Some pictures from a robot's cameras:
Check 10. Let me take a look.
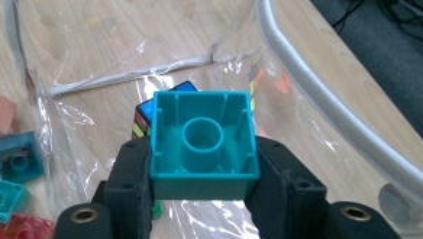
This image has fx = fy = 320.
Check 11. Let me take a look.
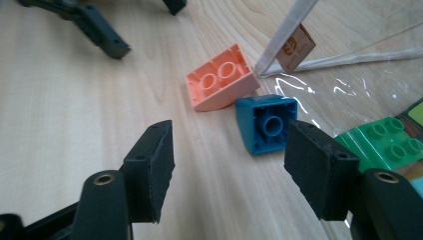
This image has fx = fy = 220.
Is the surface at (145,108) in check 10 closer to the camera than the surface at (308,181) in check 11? No.
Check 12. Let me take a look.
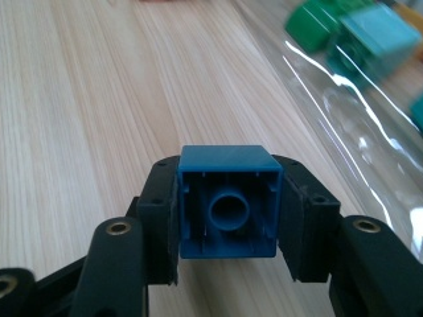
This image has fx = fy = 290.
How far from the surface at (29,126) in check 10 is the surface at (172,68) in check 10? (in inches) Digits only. 6.1
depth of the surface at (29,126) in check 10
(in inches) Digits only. 10.8
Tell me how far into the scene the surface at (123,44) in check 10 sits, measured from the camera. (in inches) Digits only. 13.7
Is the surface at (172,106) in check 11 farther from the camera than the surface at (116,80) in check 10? No.
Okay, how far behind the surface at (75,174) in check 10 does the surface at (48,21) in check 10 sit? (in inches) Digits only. 2.9
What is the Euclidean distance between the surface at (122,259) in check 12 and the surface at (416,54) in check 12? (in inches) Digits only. 8.8
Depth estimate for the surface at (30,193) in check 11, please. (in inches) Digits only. 4.7
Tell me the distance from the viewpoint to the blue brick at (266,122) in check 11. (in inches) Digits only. 5.6
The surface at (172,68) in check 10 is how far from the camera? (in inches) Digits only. 13.6
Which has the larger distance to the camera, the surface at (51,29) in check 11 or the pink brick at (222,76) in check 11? surface at (51,29) in check 11
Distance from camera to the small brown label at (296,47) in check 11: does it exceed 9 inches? No.
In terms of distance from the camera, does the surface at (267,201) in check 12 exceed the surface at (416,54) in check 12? No.
